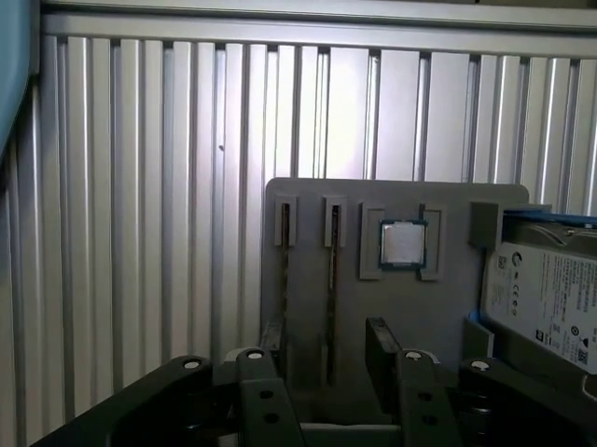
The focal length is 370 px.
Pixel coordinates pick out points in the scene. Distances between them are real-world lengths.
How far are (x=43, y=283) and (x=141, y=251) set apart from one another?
0.084m

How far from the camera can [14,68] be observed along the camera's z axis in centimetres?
24.9

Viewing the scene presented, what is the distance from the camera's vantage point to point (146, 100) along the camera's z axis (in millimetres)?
282

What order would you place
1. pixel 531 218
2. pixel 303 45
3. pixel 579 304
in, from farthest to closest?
pixel 303 45, pixel 531 218, pixel 579 304

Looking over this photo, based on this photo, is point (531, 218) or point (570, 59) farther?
point (570, 59)

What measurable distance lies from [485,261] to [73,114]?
0.341 meters

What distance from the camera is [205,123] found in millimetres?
285

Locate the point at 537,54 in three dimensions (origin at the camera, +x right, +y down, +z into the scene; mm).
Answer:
(186, -135, 284)

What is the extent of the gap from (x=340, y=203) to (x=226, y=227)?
93mm

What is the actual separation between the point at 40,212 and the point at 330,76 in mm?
251

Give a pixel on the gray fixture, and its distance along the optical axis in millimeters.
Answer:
[308,234], 283 millimeters

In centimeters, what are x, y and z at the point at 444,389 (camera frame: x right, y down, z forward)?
(3.6, 4.0, 9.0)

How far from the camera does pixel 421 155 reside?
290 millimetres

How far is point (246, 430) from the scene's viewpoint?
7.6 centimetres

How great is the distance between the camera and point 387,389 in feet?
0.387

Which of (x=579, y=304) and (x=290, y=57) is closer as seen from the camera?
(x=579, y=304)

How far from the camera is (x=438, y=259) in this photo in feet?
0.916

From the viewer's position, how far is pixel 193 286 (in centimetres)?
29.5

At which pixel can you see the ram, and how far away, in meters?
(333, 278), 0.285 meters
